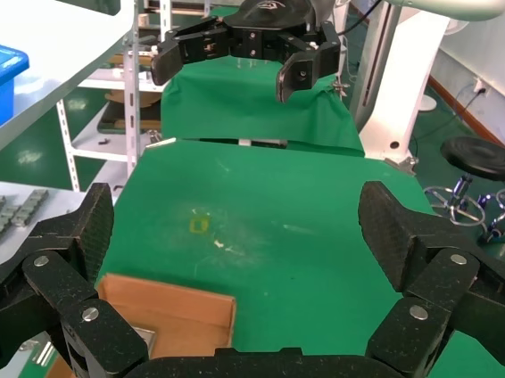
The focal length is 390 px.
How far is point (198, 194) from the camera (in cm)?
74.1
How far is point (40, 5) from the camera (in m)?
0.658
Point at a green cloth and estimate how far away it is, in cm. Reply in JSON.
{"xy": [221, 105], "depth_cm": 135.3}
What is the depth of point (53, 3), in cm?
67.2
